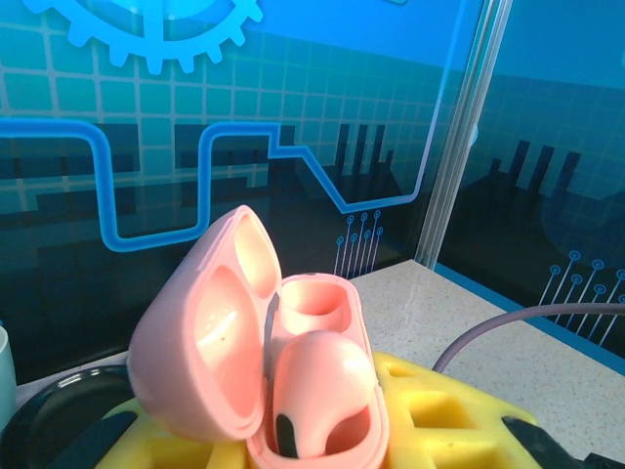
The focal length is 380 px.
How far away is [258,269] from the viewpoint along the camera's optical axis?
0.090 meters

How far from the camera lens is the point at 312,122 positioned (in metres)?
0.558

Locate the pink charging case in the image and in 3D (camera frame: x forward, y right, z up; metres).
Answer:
(244,332), at (0.067, -0.012, -0.017)

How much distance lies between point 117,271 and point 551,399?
595mm

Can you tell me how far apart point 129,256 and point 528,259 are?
27.55 inches

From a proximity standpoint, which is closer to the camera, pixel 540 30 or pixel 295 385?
pixel 295 385

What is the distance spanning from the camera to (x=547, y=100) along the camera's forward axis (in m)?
0.665

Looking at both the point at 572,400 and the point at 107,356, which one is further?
the point at 572,400

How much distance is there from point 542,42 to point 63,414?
0.877 meters

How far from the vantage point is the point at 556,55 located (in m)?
0.644

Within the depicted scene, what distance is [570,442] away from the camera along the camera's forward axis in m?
0.456

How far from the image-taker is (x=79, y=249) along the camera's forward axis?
419 millimetres

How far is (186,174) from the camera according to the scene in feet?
1.528

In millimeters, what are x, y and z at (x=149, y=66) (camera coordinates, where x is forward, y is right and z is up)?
(396, -171, 175)

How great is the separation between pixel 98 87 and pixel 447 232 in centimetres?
72.7

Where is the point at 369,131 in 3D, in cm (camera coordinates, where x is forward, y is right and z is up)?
(64.1, 9.6, 17.3)

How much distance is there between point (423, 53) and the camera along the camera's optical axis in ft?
2.133

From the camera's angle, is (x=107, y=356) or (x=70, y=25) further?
(x=107, y=356)

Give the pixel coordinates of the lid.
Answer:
(200, 332)
